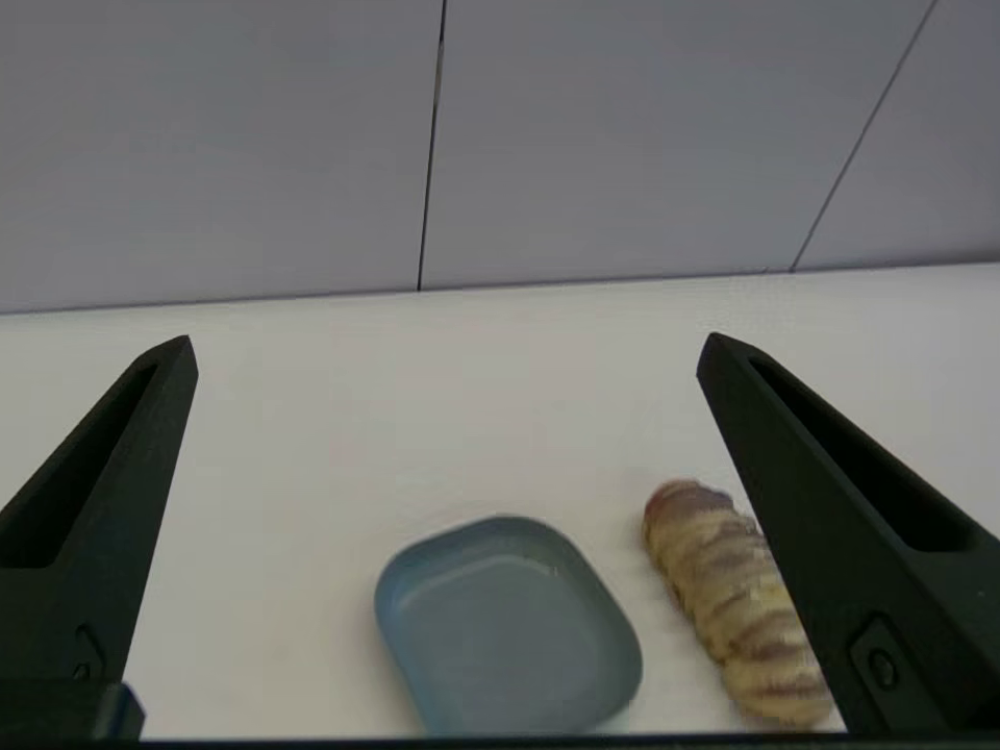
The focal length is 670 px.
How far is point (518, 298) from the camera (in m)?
0.648
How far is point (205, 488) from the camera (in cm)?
46.2
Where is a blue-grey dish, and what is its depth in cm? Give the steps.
Position in the image: (504, 626)
Endpoints: (406, 681), (605, 589)
Size in pixels = sqrt((605 - 406)**2 + (681 - 589)**2) = 219 px
Physical size ~ 12.8 cm
Depth = focal length * physical size / size in pixels = 670 * 12.8 / 219 = 39.2 cm
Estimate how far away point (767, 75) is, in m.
0.557
